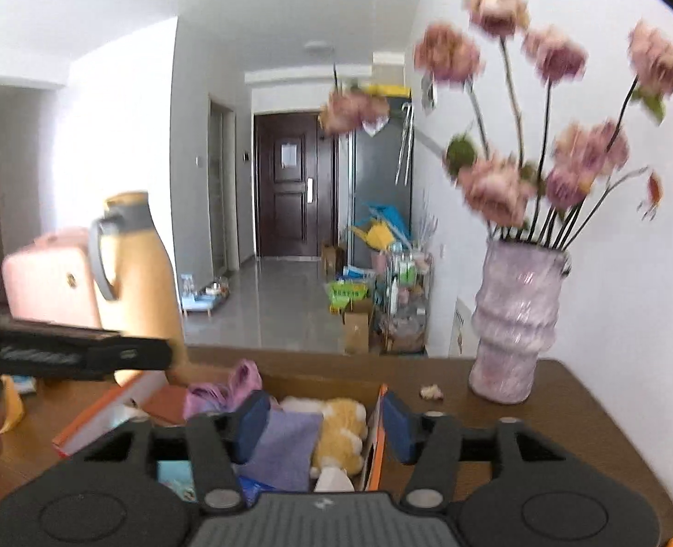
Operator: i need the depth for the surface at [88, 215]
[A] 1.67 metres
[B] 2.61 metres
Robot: B
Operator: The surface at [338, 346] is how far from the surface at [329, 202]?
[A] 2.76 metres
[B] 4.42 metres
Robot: A
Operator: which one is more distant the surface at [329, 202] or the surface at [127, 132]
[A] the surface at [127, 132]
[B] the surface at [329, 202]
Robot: B
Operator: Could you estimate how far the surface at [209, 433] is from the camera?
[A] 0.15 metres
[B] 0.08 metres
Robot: B
